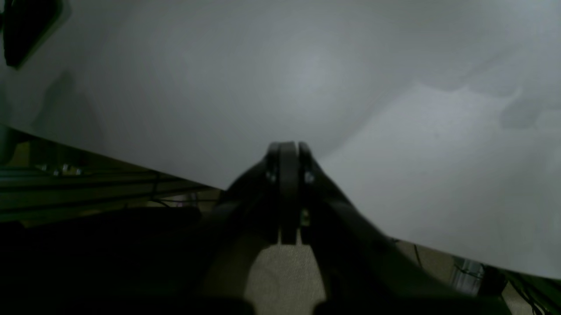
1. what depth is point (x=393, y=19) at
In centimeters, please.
Around 18 centimeters.
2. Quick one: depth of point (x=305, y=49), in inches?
Maybe 8 inches.
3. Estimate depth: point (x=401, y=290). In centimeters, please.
About 5 centimeters from the camera.
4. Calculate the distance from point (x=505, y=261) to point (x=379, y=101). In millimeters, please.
Roughly 134 millimeters in a straight line.
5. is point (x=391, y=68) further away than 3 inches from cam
yes
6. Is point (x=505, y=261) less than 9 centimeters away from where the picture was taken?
no
